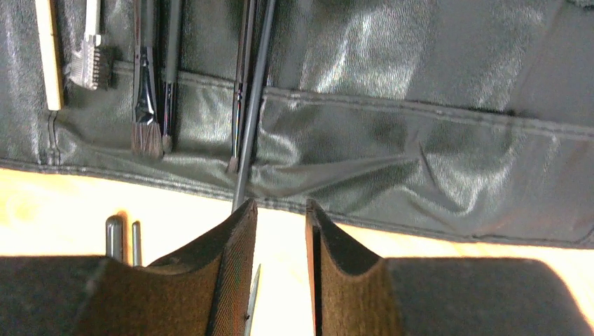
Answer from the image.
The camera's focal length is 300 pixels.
How distant is the slim black brush handle at pixel (256, 87) from the gripper fingertips?
a. 6.5 cm b. 3.7 cm
Answer: a.
The tan handle at pixel (44, 19) sits on which side of the fingers, left or right?
a. right b. left
Answer: b.
How far ahead of your fingertips is the tan handle at pixel (44, 19), counting only the way the gripper faces?
a. 2.8 cm b. 4.7 cm c. 8.0 cm
Answer: c.
